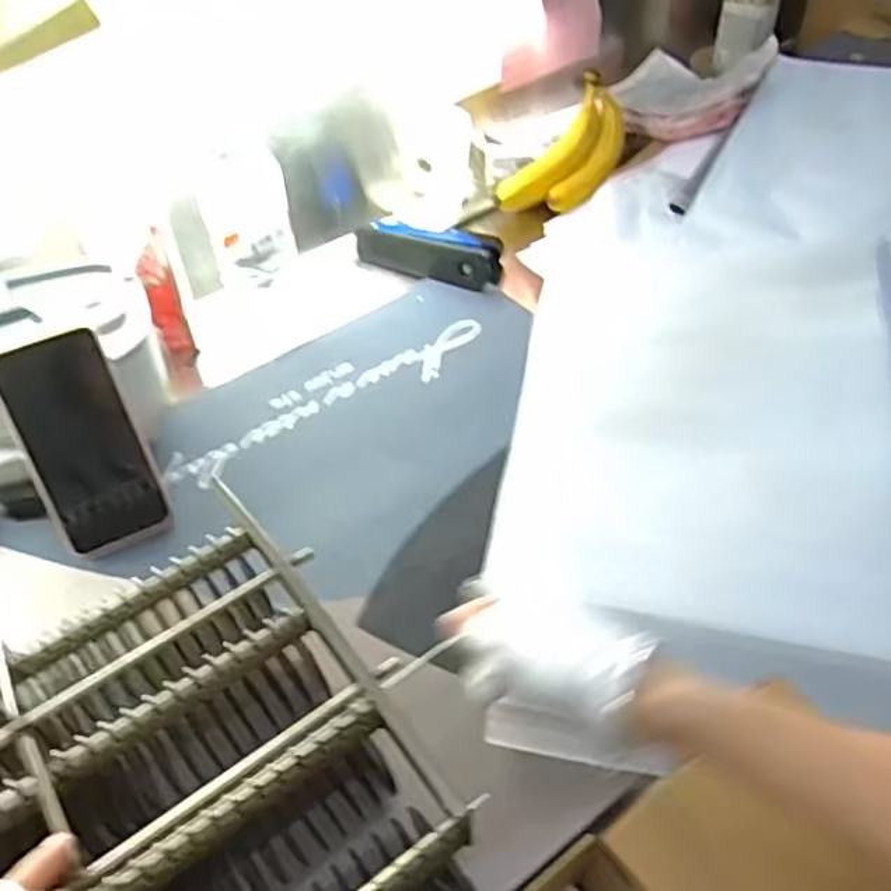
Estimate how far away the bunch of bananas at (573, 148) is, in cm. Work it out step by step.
Endpoints: (604, 87), (504, 212)
True size ≈ 17.5 cm
Size in pixels = sqrt((604 - 504)^2 + (212 - 87)^2) = 160 px
Focal length ≈ 810 px
Distance = focal length * true size / size in pixels = 810 * 17.5 / 160 = 88.6 cm
